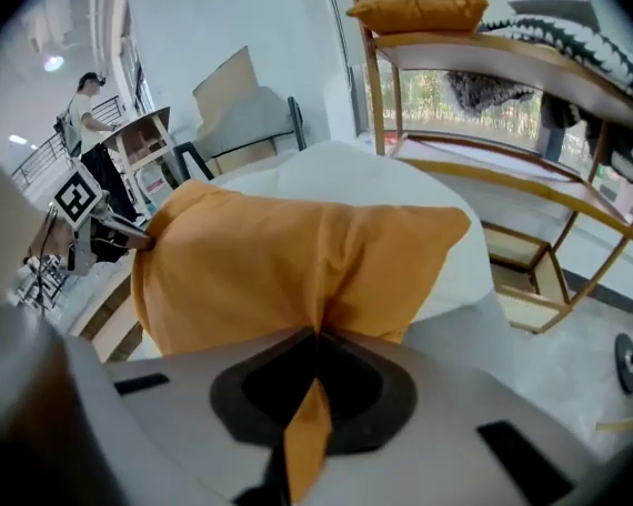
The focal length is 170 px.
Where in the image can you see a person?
[83, 118]

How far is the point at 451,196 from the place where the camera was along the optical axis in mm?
211

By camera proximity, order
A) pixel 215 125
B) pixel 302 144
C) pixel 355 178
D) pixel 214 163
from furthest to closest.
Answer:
pixel 214 163, pixel 215 125, pixel 302 144, pixel 355 178

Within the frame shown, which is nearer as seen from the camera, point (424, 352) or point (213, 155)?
point (424, 352)

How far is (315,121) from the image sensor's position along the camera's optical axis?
57.3 centimetres

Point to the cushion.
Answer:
(290,255)

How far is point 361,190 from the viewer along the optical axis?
10.87 inches

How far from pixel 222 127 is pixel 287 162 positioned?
1.932 feet

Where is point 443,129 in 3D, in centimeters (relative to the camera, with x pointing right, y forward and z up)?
(59.5, 55.7, 57.4)

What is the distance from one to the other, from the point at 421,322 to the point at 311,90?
79.4cm

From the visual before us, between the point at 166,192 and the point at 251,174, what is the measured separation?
182.7cm

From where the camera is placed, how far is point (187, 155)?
107.6 cm

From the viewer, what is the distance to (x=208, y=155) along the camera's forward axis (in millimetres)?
631

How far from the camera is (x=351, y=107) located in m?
0.648

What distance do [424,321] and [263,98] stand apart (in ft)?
3.214

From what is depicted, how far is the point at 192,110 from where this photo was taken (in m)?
0.915

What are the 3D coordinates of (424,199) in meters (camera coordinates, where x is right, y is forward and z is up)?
(0.166, 0.223, 0.081)

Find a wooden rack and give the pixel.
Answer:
[491,84]

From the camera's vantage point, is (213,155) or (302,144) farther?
(213,155)

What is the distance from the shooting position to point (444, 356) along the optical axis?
0.571 ft
